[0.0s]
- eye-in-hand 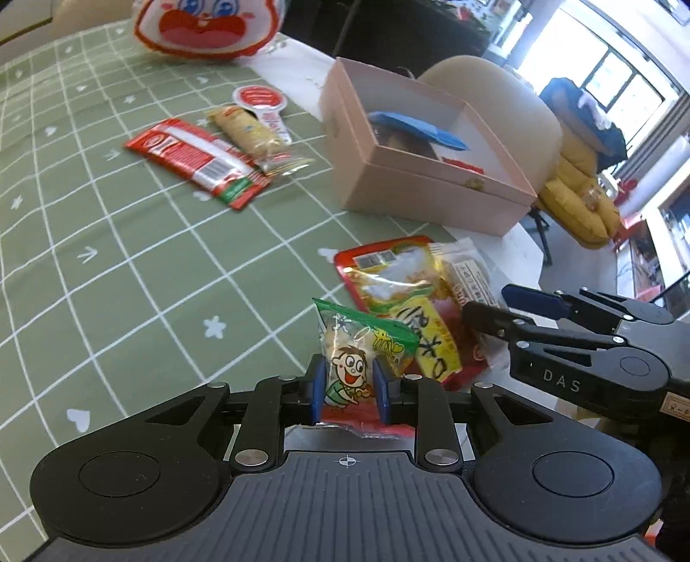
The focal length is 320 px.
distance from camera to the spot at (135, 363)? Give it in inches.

5.8 inches.

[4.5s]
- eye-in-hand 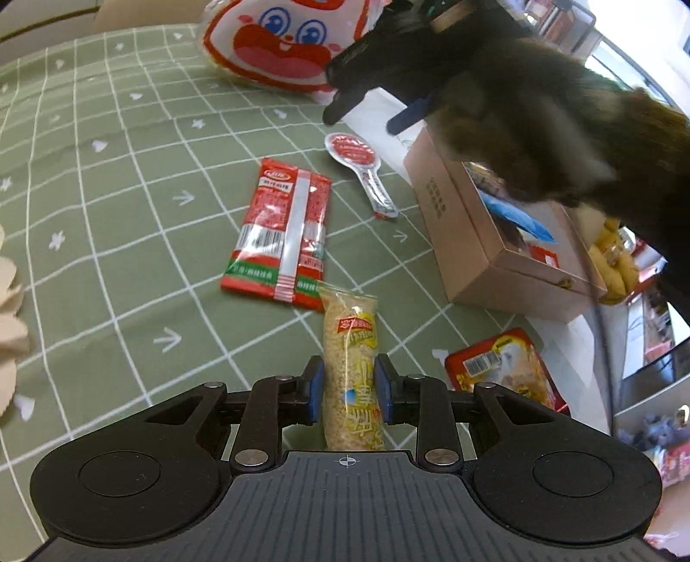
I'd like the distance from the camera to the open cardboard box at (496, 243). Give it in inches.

8.2 inches.

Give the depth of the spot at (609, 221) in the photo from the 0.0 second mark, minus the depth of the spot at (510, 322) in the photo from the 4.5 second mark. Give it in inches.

46.3 inches.

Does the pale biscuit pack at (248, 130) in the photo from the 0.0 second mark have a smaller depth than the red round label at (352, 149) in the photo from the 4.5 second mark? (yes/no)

Yes.

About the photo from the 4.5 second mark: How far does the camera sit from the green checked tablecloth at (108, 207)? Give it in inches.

6.9 inches.

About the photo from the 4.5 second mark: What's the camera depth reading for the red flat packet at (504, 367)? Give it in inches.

8.8 inches.

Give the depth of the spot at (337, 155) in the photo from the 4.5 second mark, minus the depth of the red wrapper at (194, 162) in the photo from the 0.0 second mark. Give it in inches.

2.3 inches.

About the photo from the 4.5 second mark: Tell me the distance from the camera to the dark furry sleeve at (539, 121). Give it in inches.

4.7 inches.

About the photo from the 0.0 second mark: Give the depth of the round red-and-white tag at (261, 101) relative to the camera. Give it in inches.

11.7 inches.

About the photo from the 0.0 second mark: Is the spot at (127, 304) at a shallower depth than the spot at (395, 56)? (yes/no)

Yes.

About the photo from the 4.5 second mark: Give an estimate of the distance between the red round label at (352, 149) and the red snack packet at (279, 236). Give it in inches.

5.8 inches.

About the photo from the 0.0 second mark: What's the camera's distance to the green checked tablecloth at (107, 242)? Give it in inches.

6.9 inches.

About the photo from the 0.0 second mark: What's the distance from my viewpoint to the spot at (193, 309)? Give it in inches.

7.0 inches.

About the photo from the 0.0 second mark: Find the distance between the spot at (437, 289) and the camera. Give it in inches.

9.0 inches.

